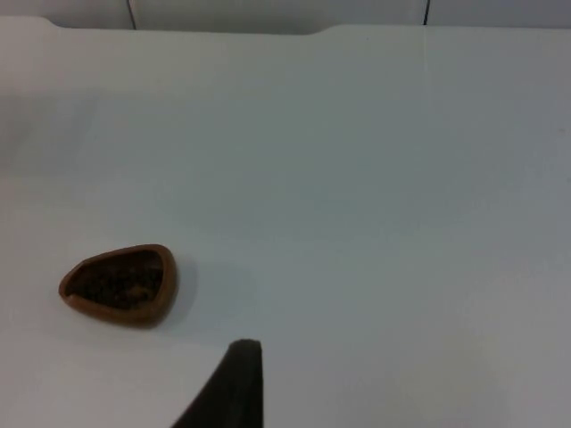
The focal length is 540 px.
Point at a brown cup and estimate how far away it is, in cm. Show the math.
Position in the image: (153, 256)
Edge pixels: (60, 284), (175, 284)
Span in pixels = 175 - 60 = 115 px
Real span ≈ 9.7 cm
Distance = focal length · real span / span in pixels = 540 · 9.7 / 115 = 45.5 cm
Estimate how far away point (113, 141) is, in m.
0.59
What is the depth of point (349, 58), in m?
0.68
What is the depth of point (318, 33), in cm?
72.1
